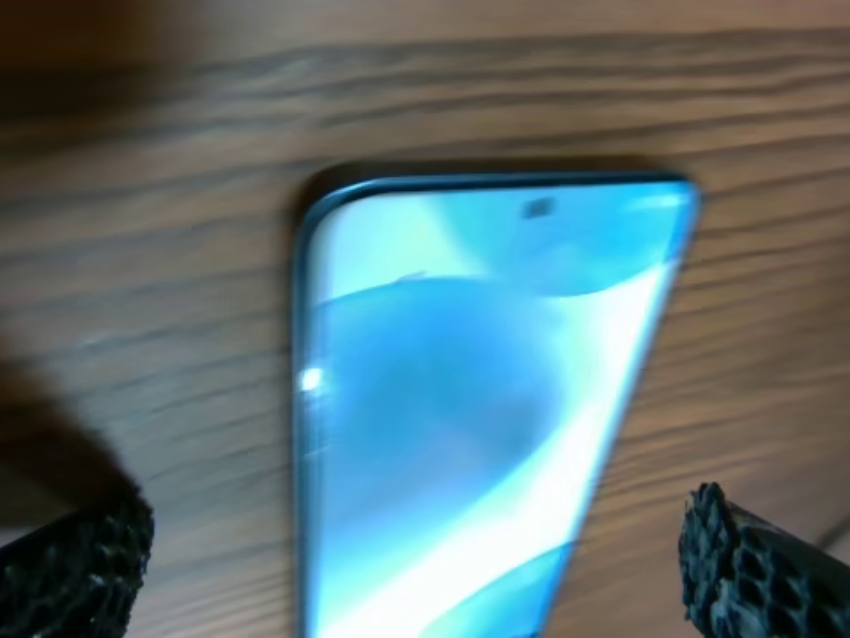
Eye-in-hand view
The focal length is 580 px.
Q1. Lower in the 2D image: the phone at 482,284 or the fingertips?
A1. the fingertips

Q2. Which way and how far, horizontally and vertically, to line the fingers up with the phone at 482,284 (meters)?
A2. right 0.011, up 0.036

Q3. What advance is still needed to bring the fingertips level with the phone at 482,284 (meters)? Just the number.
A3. 0.017

